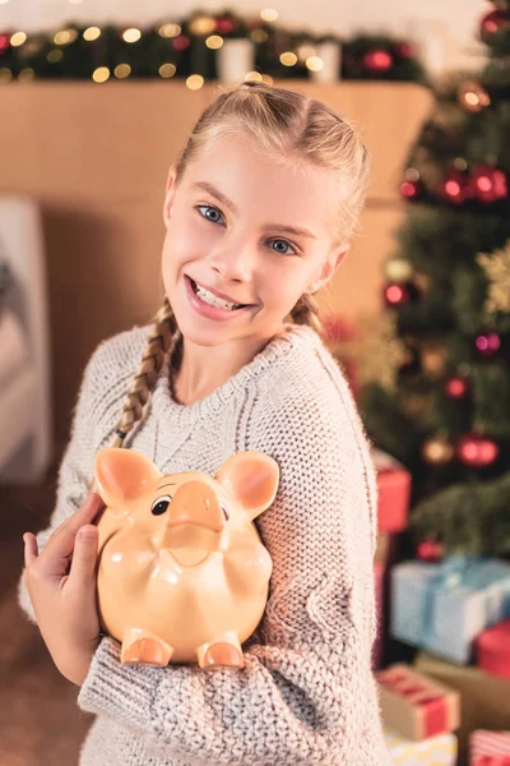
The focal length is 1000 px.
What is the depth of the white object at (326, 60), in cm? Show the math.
Opposite edges: (327, 42), (325, 84)
Real span ≈ 14.5 cm
Span in the image = √((327 − 325)² + (84 − 42)²) = 42 px
Distance from the camera = focal length × real span / span in the image = 1000 × 14.5 / 42 = 345.2 cm
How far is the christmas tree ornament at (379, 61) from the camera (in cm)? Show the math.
Opposite edges: (363, 61), (392, 61)
Real span ≈ 10.1 cm
Span in the image = 392 − 363 = 29 px
Distance from the camera = focal length × real span / span in the image = 1000 × 10.1 / 29 = 348.3 cm
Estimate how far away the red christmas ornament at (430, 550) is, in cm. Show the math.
Opposite edges: (416, 551), (444, 551)
Real span ≈ 6.3 cm
Span in the image = 444 − 416 = 28 px
Distance from the camera = focal length × real span / span in the image = 1000 × 6.3 / 28 = 225.0 cm
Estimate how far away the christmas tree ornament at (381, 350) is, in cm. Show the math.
Opposite edges: (385, 310), (385, 389)
Real span ≈ 18.8 cm
Span in the image = 389 − 310 = 79 px
Distance from the camera = focal length × real span / span in the image = 1000 × 18.8 / 79 = 238.0 cm
